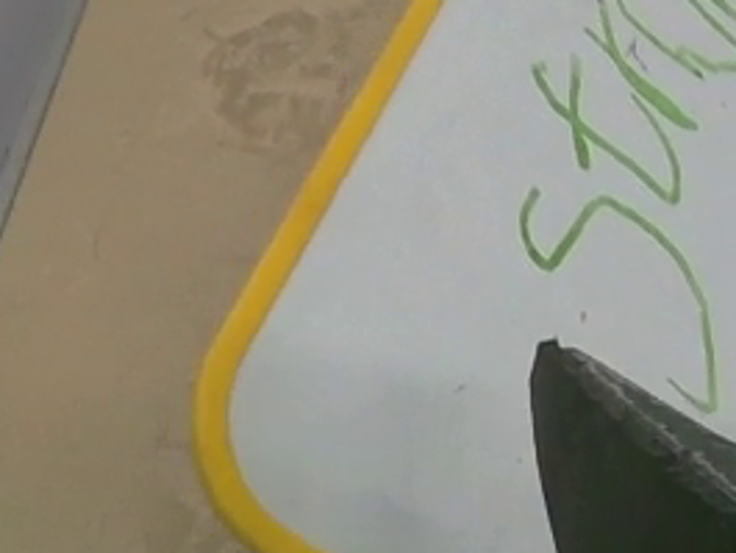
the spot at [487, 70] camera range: 221 millimetres
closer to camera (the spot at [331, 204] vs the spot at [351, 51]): the spot at [331, 204]
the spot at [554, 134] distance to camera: 224 millimetres
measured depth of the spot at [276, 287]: 189 millimetres
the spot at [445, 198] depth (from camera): 208 millimetres
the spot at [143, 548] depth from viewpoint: 366 millimetres
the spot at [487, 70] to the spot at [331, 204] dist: 49 millimetres
